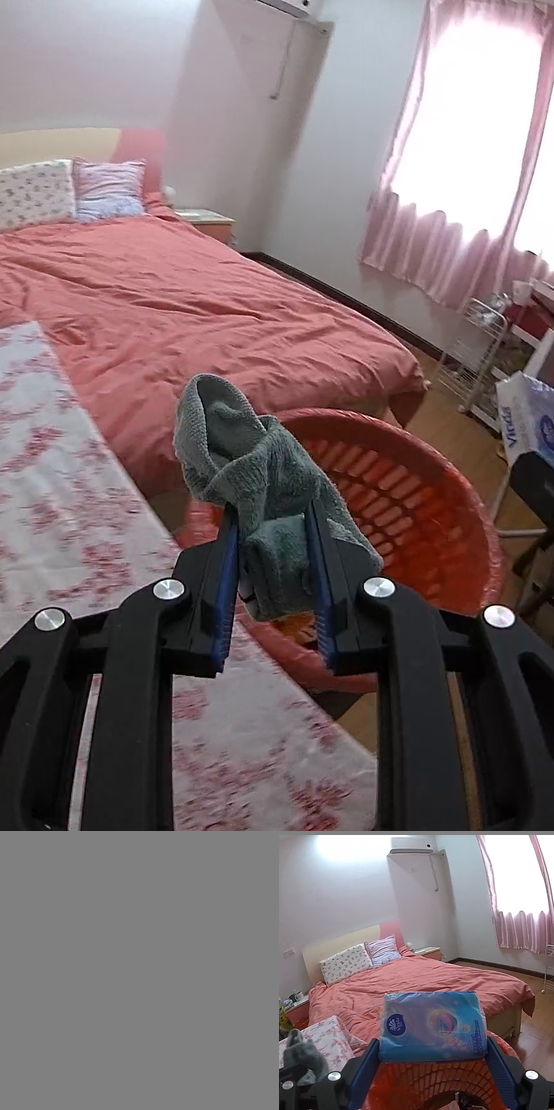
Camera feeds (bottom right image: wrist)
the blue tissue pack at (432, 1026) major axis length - 0.07 m
